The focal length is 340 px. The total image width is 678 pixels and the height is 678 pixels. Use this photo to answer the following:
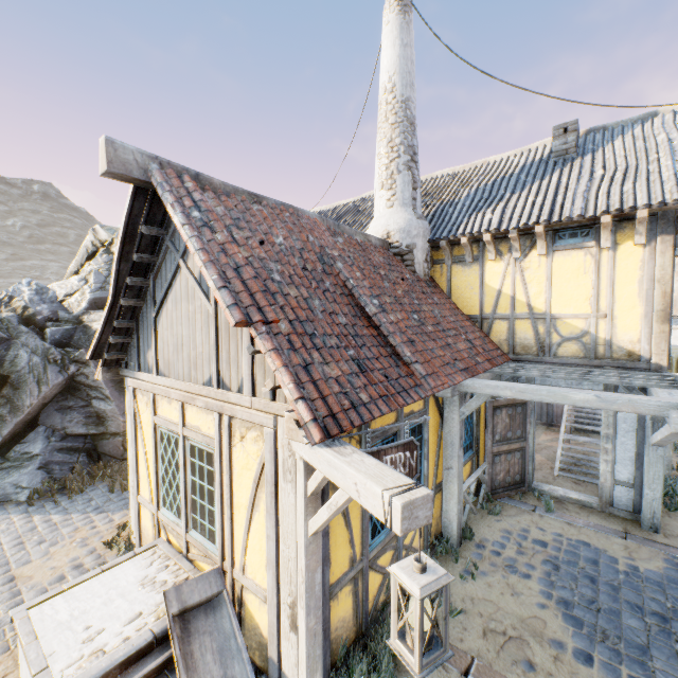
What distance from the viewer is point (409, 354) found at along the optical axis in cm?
462

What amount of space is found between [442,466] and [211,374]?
4269 mm

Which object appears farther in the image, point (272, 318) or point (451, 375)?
point (451, 375)

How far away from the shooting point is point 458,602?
15.5 ft

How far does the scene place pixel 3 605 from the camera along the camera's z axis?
4699 mm

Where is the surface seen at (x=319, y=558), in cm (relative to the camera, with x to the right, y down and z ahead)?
(-18, 206, 318)

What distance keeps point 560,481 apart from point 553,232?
585 cm

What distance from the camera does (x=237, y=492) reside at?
3.80 m

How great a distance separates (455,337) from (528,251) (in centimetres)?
275

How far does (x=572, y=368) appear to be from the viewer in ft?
22.6

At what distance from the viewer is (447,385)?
191 inches

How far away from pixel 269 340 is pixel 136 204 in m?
2.72

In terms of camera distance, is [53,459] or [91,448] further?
[91,448]

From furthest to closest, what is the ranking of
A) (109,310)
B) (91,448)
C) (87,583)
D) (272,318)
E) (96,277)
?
(96,277)
(91,448)
(109,310)
(87,583)
(272,318)

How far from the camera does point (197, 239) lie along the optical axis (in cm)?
343

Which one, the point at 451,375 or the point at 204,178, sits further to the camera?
the point at 451,375

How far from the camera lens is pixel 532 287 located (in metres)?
7.51

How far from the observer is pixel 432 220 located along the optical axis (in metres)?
9.16

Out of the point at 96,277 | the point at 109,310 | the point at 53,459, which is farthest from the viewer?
the point at 96,277

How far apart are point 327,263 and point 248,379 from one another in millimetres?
2546

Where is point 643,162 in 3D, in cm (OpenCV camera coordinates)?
(612, -354, 681)

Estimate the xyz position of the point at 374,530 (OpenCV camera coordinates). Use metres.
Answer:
(0.45, 2.41, 4.27)

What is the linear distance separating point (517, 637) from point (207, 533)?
13.3 feet
